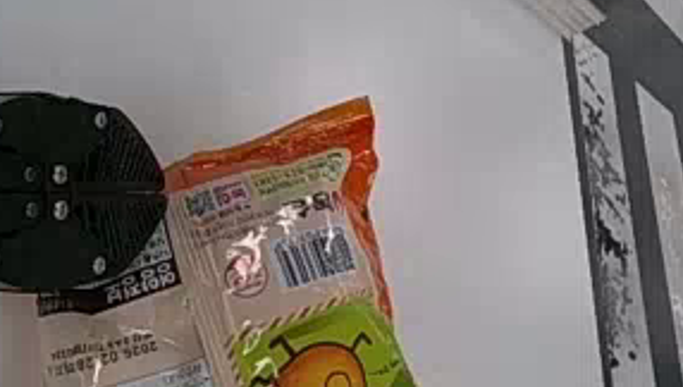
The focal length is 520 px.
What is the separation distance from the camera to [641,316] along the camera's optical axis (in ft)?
7.727

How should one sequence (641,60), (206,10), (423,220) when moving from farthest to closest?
(641,60) > (423,220) > (206,10)

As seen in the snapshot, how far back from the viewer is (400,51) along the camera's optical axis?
392mm

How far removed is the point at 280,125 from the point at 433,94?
6.11 inches

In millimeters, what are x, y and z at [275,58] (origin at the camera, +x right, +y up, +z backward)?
(-40, 81, -311)

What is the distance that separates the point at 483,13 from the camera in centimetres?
48.7

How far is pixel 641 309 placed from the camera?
7.786 ft

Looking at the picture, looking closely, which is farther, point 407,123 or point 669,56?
point 669,56

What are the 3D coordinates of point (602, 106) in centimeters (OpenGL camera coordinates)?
(131.4, 44.1, -263.9)

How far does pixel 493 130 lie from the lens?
449 mm

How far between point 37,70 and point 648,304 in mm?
2762

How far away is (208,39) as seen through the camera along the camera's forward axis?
283mm

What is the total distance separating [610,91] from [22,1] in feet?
9.818

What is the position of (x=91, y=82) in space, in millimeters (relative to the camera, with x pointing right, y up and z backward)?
(-115, 51, -234)

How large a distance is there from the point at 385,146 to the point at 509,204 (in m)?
0.144

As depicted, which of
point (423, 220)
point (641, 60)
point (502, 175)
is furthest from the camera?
point (641, 60)

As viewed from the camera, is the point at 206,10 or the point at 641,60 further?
the point at 641,60

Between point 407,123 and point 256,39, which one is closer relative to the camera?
point 256,39

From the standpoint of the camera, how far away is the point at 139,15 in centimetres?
25.9

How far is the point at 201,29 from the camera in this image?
0.282 meters

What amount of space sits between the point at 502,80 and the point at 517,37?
69 millimetres

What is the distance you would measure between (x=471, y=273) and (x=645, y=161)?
9.572 feet

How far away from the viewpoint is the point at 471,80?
44.8cm
